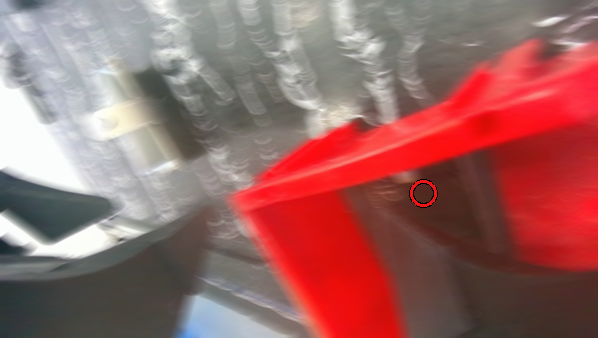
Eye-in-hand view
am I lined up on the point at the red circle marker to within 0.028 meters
Nope.

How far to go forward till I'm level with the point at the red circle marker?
That'd be 0.011 meters.

